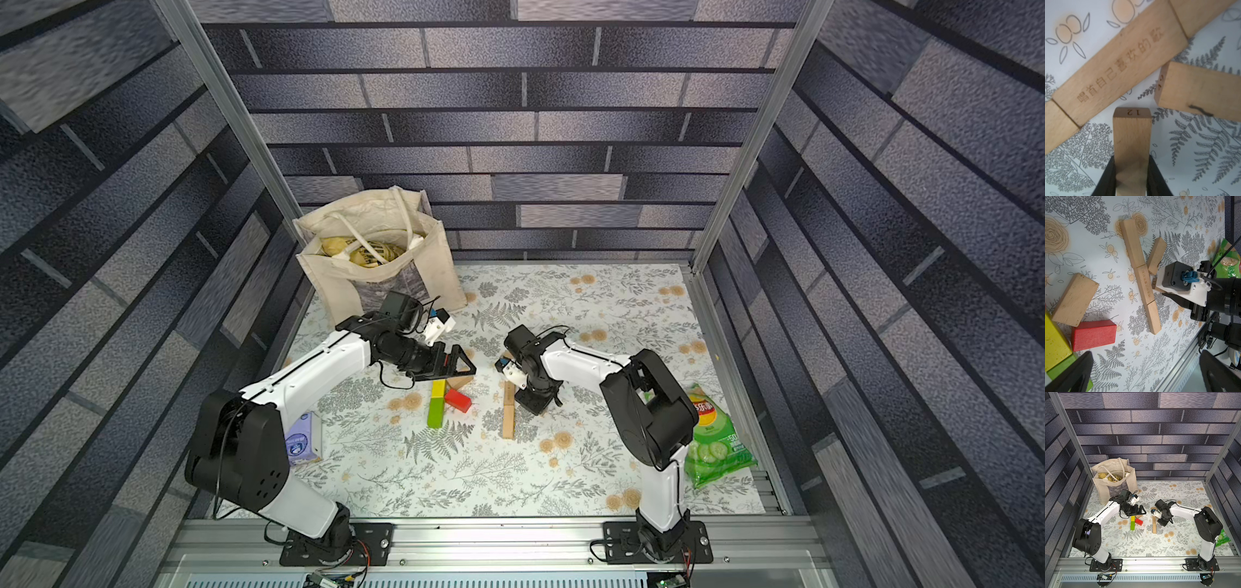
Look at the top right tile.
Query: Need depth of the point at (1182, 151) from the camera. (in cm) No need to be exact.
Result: 10 centimeters
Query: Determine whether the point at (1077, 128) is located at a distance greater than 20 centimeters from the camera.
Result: No
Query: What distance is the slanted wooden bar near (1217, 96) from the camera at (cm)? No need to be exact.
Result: 7 centimeters
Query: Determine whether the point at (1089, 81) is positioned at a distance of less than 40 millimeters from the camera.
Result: No
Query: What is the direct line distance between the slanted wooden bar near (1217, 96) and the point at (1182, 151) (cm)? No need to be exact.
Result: 5 centimeters
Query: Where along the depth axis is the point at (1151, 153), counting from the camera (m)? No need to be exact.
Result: 0.10 meters
